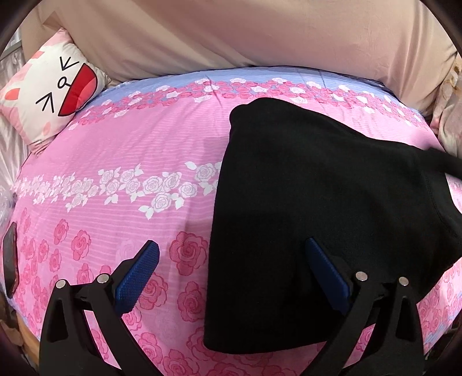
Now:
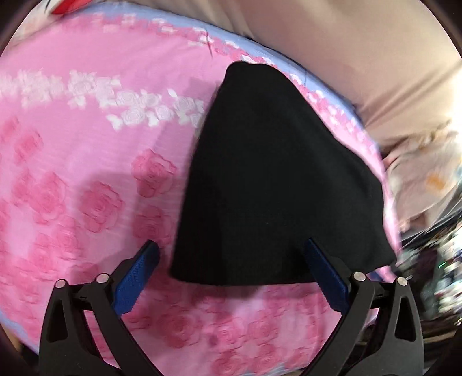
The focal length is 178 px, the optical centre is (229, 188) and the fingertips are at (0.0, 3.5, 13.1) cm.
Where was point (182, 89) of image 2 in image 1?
[199, 157]
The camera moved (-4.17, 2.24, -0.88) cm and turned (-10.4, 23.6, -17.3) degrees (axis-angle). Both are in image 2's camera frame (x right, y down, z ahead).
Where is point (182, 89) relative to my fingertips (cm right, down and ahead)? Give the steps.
Match in image 1: (199, 157)
Lens distortion: too large to triangulate
Estimated depth ≈ 18.2 cm
Right of the camera ≈ -5.5 cm
Down from the camera ≈ -11.6 cm
From the fingertips = (right, down, depth) − fingertips = (-5.5, -11.6, 18.2) − (0.0, 3.5, 13.1) = (-5.5, -15.1, 5.1) cm
Would the fingertips close on that exact spot? no
